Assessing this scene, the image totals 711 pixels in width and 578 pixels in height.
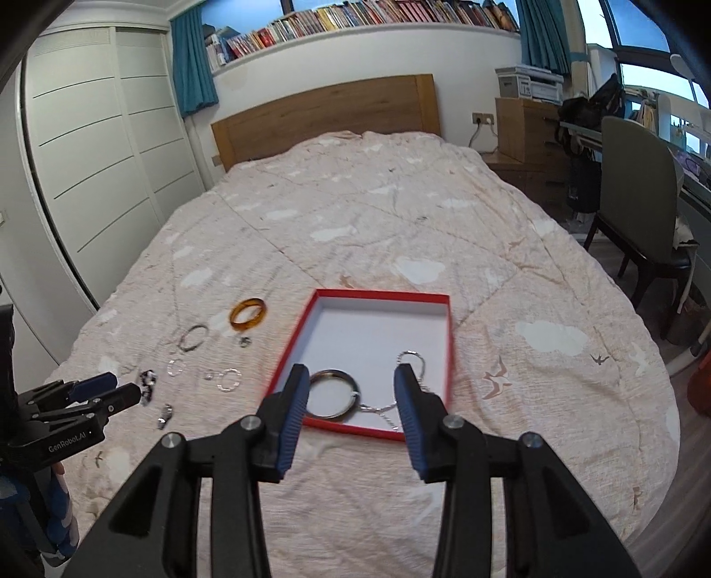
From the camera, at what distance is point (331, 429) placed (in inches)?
10.81

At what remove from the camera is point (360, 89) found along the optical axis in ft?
4.481

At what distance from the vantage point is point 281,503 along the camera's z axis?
220 mm

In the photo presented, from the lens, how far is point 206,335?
449 mm

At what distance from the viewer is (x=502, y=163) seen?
52.35 inches

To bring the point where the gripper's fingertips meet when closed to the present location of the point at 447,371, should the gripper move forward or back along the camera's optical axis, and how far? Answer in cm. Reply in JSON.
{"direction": "forward", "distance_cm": 16.5}

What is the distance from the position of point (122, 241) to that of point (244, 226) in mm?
901

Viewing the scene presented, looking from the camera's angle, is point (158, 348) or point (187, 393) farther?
point (158, 348)

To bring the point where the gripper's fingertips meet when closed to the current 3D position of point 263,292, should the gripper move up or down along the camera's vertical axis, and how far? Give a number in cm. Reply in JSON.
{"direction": "up", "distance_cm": 5.1}

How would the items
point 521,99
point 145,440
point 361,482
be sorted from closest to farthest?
point 361,482
point 145,440
point 521,99

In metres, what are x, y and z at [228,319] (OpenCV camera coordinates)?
(-0.228, 0.037, 0.469)

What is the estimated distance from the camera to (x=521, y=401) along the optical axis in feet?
0.836

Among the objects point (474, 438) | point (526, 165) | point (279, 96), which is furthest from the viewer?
point (279, 96)

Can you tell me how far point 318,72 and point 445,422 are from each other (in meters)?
1.990

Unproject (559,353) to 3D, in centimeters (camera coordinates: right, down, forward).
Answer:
(27.7, 7.1, 28.2)

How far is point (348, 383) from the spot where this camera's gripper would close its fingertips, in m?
0.219

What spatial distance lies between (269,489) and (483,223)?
64.7 centimetres

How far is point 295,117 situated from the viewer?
59.15 inches

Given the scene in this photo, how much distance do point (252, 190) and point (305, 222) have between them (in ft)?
1.985

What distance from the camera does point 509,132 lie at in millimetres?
1321

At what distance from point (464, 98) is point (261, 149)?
1457 millimetres

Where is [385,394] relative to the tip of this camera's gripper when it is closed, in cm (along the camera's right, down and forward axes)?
(3.9, 7.8, 18.8)

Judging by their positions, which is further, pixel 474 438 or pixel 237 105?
pixel 237 105

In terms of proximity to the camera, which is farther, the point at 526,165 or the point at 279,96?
the point at 279,96

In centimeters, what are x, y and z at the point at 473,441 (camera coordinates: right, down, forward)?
(3.6, 4.1, 6.6)

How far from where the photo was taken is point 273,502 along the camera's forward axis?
0.222 metres

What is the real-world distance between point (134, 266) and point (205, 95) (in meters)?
1.377
